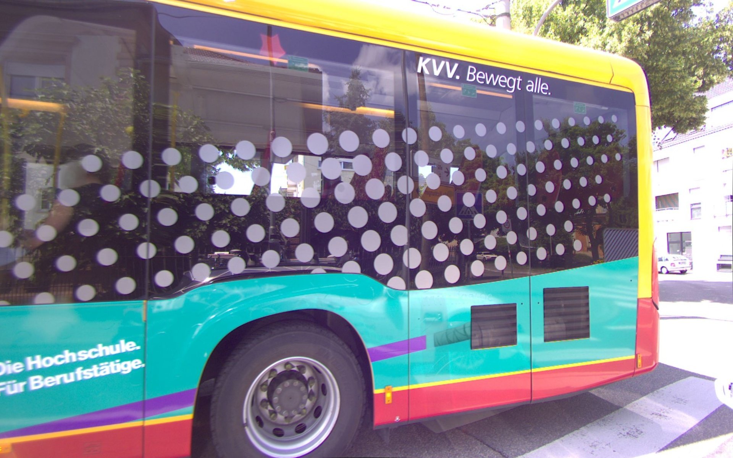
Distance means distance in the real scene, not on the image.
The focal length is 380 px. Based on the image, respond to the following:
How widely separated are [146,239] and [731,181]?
3609 cm

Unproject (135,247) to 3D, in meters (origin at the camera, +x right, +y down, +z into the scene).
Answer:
(-1.26, 0.08, 2.02)

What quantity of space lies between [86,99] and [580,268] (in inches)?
178

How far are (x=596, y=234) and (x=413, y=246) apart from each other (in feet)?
5.63

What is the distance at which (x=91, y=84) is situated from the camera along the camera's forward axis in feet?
11.0

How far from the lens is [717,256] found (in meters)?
28.1

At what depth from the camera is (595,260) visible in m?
3.11

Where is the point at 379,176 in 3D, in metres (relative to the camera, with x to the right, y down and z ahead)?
(0.07, -0.36, 2.54)

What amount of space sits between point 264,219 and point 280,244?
0.17m

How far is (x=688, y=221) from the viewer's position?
3041cm

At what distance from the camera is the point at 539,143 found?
11.1ft

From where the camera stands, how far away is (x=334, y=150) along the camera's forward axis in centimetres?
239

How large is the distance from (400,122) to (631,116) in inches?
88.7

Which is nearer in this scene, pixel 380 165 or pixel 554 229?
pixel 380 165

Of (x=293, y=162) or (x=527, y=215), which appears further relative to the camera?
(x=527, y=215)

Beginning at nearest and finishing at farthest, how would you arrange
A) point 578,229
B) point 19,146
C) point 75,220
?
1. point 75,220
2. point 578,229
3. point 19,146

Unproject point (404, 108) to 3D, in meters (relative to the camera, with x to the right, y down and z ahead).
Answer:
(0.26, -0.86, 2.75)

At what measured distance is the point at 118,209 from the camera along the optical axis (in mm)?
1979

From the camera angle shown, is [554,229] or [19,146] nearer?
[554,229]

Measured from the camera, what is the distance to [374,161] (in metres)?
2.61

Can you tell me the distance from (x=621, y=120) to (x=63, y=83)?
489 cm

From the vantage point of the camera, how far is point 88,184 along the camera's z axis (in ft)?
6.57

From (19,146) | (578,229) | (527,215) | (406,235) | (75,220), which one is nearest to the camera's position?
(75,220)
